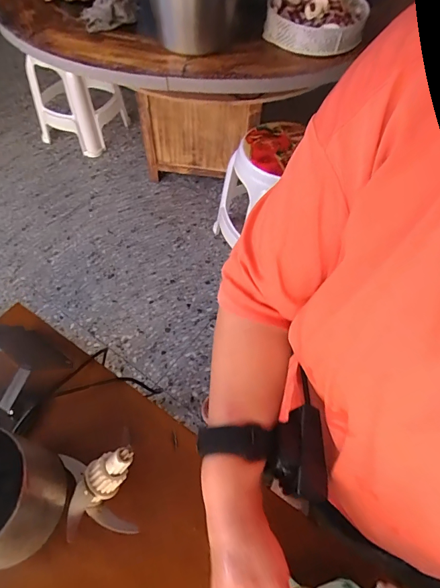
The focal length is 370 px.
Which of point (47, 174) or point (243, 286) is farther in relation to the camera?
point (47, 174)

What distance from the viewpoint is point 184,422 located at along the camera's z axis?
3.838 ft

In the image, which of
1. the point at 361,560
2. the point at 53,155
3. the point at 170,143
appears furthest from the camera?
the point at 53,155

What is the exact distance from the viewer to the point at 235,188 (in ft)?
5.078

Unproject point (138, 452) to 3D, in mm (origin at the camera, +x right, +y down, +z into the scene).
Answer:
(-124, 240, 560)

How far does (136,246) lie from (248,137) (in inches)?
25.84

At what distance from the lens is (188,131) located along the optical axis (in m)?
1.608

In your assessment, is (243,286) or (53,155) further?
(53,155)

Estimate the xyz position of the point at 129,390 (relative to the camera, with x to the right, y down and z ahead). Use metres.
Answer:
(-0.147, 0.156, 0.597)

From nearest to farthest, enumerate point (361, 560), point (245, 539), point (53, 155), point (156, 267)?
point (245, 539) → point (361, 560) → point (156, 267) → point (53, 155)

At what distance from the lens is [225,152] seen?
5.442ft

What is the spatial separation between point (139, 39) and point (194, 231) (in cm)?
79.1

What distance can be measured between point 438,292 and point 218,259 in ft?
4.482

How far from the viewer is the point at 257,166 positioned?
45.84 inches

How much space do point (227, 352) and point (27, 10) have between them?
1.319 m

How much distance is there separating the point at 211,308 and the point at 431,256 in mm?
1212

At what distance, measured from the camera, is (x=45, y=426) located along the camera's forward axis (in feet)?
1.734

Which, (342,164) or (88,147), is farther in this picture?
(88,147)

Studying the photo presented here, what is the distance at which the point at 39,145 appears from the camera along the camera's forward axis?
6.476ft

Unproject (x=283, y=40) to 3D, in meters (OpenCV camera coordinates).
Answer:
(0.154, -0.621, 0.928)

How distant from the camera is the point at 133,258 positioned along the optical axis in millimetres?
1556

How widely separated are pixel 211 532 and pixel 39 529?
0.296 meters

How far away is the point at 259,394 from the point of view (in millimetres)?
309
